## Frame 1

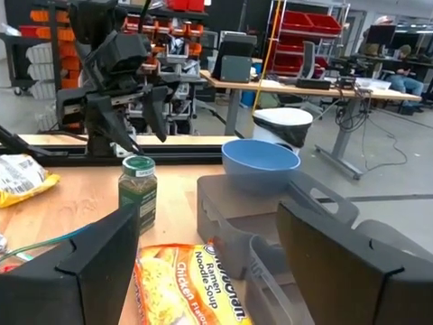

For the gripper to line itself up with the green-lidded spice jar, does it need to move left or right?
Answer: Left
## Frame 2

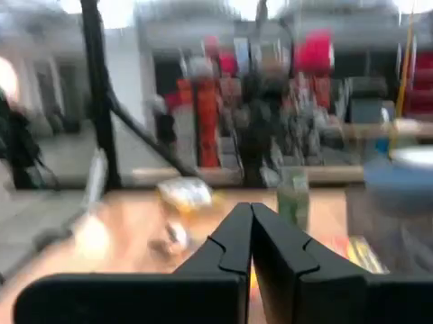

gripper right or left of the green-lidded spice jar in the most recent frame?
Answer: Left
